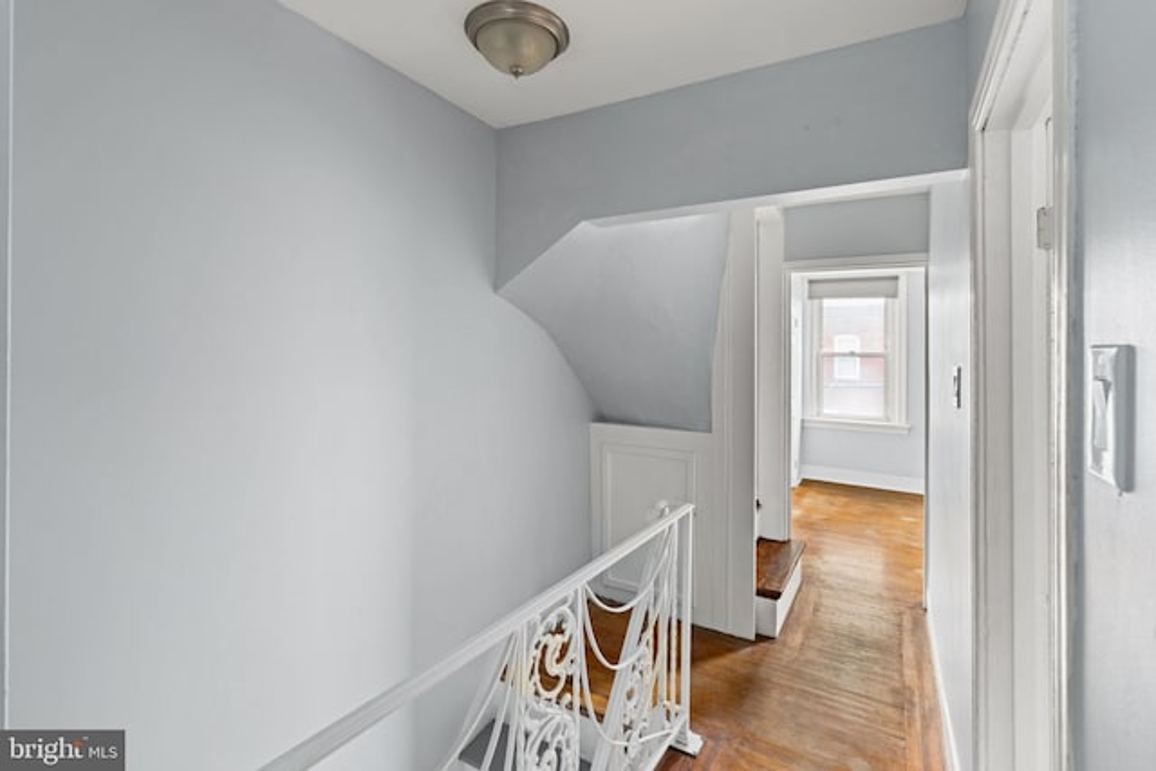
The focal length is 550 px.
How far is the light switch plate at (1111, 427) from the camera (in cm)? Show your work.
Edges: (1120, 344), (1118, 491)
Actual size ≈ 12.1 cm
Size in the image = sqrt((1120 - 1118)^2 + (491 - 344)^2) = 147 px
Distance from the camera = focal length * actual size / size in the image = 550 * 12.1 / 147 = 45.3 cm
